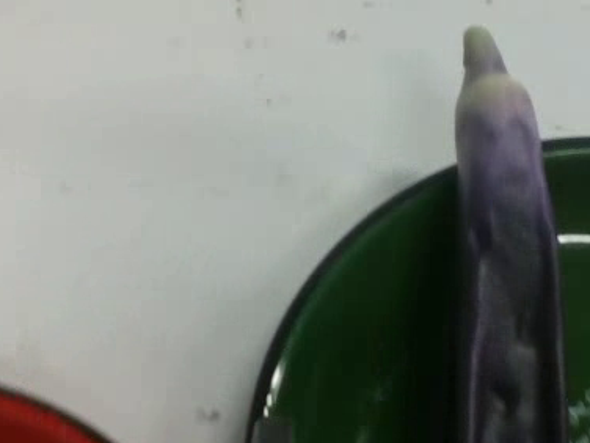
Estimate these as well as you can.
| pixel of the eggplant | (509,291) |
| distance camera to the point at (581,36) | 374 millimeters |
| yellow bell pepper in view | No |
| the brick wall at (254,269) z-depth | Not in frame |
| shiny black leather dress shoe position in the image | Shiny black leather dress shoe not found |
